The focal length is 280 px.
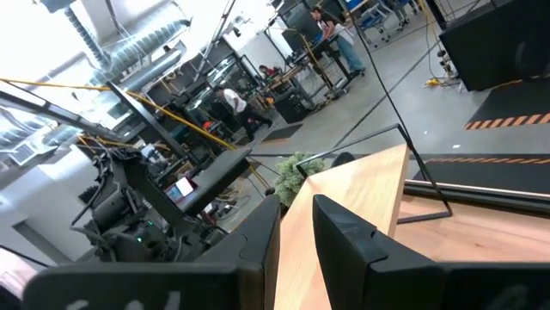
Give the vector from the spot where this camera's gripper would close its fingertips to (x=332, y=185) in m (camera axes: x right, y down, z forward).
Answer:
(0.086, 0.028, 0.343)

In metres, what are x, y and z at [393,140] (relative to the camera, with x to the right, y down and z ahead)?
(1.097, -0.146, 2.529)

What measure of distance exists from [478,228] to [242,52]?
4.850 meters

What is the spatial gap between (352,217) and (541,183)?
1.737 meters

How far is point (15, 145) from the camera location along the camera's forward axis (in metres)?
3.543

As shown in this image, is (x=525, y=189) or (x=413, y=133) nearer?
(x=525, y=189)

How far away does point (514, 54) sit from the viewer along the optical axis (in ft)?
6.126

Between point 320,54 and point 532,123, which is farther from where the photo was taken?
point 320,54

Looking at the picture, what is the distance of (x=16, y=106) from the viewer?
2.550 metres

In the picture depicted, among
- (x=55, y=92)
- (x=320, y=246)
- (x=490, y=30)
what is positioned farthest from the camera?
(x=55, y=92)

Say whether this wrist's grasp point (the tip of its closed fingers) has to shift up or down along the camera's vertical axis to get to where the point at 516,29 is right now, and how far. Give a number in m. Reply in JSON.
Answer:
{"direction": "up", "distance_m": 0.830}

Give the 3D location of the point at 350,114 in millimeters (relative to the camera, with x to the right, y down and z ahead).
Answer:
(1026, -565, 3689)

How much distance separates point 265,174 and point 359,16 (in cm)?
330.2

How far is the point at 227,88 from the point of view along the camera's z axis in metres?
4.914

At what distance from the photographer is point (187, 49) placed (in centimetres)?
467.1

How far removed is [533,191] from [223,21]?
4538 mm

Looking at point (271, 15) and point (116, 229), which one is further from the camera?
point (271, 15)

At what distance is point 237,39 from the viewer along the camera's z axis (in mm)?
4740

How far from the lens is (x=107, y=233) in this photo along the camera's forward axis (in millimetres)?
404

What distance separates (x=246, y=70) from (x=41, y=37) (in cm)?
279.7

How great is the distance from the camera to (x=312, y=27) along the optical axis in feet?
13.529

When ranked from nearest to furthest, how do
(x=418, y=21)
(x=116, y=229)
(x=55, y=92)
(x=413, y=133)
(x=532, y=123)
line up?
(x=116, y=229)
(x=532, y=123)
(x=413, y=133)
(x=55, y=92)
(x=418, y=21)

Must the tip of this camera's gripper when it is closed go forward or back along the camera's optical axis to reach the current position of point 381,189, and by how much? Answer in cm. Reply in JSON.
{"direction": "forward", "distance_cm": 24.9}

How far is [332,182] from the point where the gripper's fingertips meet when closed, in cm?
36.2

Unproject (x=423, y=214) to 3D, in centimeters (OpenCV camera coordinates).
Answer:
(26.0, 10.0, 47.9)

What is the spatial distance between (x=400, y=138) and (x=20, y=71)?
392.1 cm

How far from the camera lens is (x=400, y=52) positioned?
4.266 m
